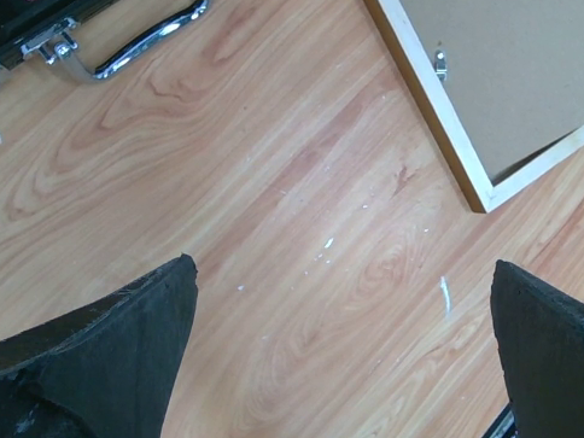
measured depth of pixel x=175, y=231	35.7 cm
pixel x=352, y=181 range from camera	38.3 cm
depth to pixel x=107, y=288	35.0 cm
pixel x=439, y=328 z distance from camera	40.6 cm
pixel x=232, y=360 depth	37.2 cm
